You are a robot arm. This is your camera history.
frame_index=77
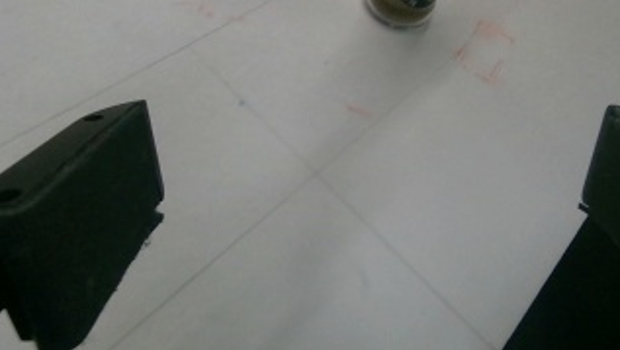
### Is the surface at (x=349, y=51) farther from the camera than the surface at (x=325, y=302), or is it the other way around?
the surface at (x=349, y=51)

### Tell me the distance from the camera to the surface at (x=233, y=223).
~17.9 cm

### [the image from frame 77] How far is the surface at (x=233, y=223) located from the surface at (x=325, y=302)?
~4.9 cm

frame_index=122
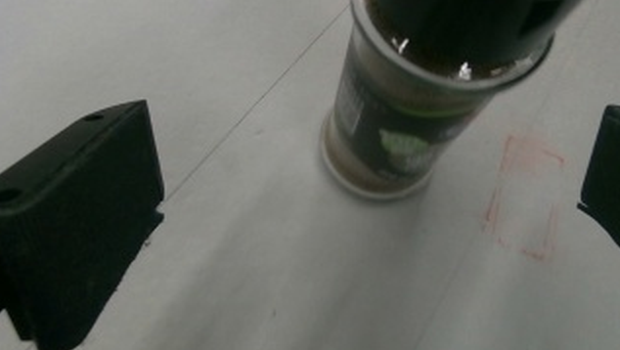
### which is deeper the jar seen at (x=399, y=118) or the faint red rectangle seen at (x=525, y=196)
the faint red rectangle

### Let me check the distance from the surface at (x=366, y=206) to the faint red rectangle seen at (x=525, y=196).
~6.0 cm

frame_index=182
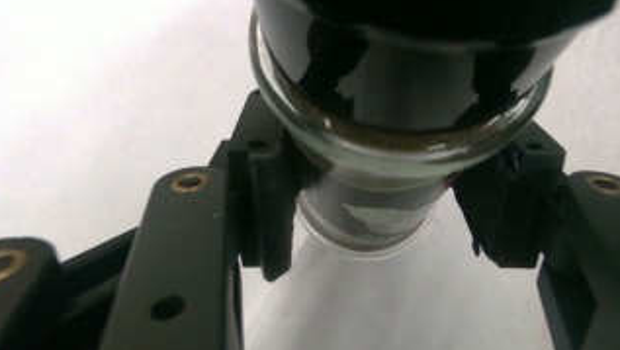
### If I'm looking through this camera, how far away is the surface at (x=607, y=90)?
~18.1 cm

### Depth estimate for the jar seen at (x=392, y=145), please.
~5.4 cm

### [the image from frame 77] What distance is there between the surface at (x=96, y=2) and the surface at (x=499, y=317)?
~24.1 cm

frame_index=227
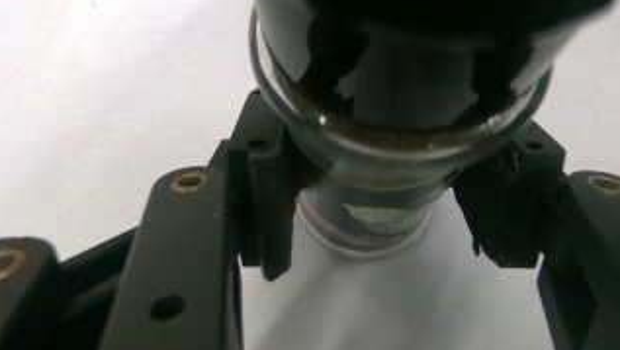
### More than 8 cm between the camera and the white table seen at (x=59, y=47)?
yes

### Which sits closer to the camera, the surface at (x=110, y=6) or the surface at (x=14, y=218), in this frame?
the surface at (x=14, y=218)

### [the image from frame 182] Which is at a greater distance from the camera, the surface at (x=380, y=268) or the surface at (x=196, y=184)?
the surface at (x=380, y=268)

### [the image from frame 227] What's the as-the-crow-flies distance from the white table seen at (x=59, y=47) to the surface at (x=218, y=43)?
~5.6 cm

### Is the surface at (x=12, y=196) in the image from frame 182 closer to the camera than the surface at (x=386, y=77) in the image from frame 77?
yes

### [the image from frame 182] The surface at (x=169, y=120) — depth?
~17.7 cm

